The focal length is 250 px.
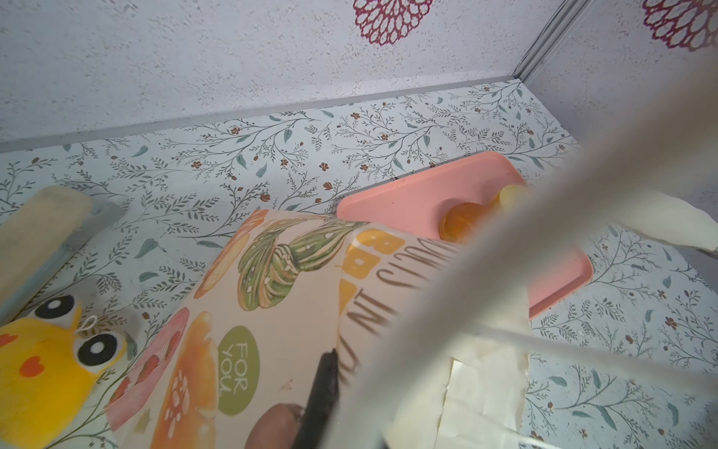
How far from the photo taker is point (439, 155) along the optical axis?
50.7cm

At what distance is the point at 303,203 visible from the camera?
1.360 ft

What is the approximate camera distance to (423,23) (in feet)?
1.66

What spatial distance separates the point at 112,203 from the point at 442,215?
1.691 feet

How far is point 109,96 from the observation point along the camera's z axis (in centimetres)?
41.0

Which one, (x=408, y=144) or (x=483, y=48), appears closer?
(x=408, y=144)

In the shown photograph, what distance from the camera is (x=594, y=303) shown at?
1.338 feet

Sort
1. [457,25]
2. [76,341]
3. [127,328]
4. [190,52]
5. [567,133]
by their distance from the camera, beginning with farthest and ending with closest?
[567,133] → [457,25] → [190,52] → [127,328] → [76,341]

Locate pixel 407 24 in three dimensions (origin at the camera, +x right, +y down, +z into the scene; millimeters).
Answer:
(136, -364, 494)

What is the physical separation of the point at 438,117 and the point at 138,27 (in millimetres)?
544

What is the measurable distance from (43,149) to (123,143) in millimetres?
110

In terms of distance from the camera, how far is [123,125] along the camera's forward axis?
444 mm

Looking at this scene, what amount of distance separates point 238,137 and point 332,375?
458mm

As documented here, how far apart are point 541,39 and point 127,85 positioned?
3.010ft

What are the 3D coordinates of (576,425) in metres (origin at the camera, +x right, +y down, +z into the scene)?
(0.308, 0.245, 0.325)

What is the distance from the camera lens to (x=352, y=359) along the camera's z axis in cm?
8.5

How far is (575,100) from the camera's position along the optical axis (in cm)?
62.5

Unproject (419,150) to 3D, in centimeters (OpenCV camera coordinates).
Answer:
(16.2, -13.5, 50.5)

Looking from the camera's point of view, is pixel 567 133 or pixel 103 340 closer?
pixel 103 340

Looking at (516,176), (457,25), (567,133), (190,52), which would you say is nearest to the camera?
(190,52)

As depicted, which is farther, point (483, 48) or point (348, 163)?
point (483, 48)

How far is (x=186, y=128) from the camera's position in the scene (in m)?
0.45

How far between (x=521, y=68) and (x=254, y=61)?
71.2 centimetres
